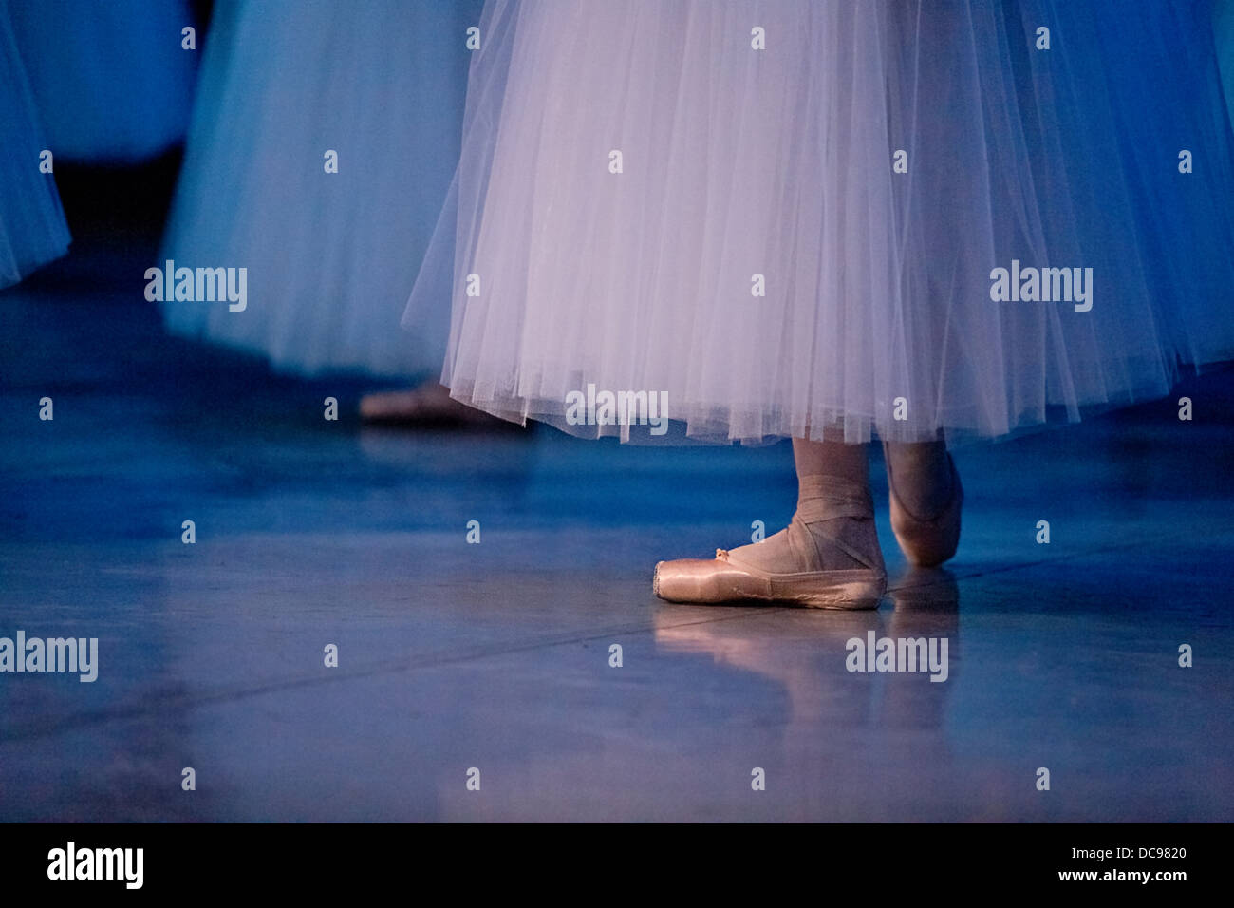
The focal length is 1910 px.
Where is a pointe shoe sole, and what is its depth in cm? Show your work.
Location: (765, 586)
Opposite edges: (652, 580), (884, 591)
Size in pixels = √((884 - 652)² + (591 - 580)²) = 232 px
Actual size ≈ 23.5 cm
Distance = focal length · actual size / size in pixels = 1910 · 23.5 / 232 = 193.5 cm
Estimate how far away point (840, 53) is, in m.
1.821
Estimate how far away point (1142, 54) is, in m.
2.068
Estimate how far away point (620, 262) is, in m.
1.870
